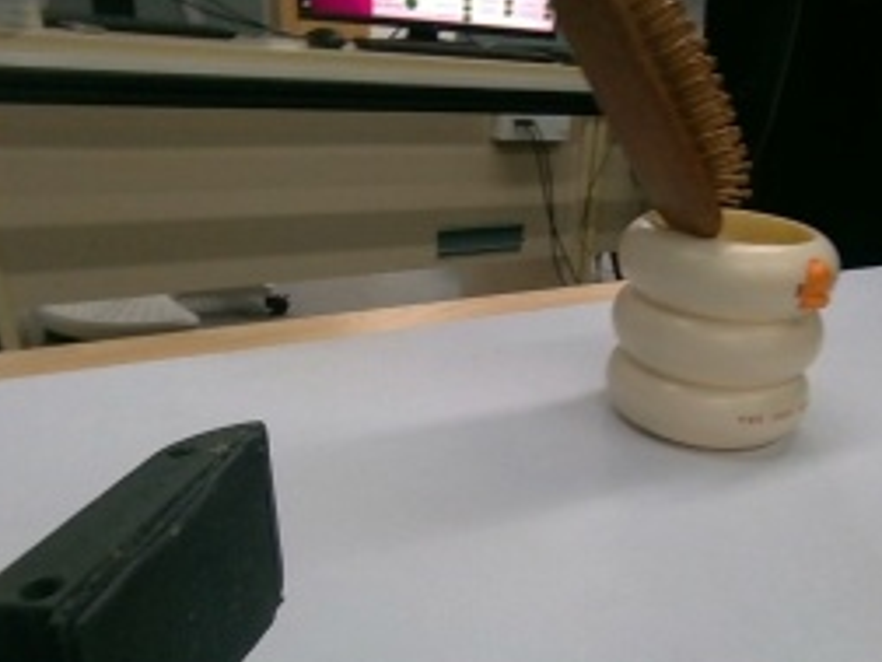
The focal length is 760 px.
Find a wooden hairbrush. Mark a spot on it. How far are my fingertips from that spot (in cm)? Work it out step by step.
Where the fingertips would meet: pixel (609, 456), depth ≈ 11.4 cm
Wooden hairbrush: pixel (631, 33), depth ≈ 28.2 cm
Ahead = object depth − fingertip depth = 28.2 − 11.4 = 16.8 cm
Right of the fingertips ≈ 2.3 cm
Down from the fingertips ≈ -14.6 cm
Distance = √(ahead² + right² + down²) = √(16.8² + 2.3² + (-14.6)²) = 22.4 cm
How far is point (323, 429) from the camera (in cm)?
35.7
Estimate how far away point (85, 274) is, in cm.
130.9
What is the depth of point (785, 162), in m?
1.536
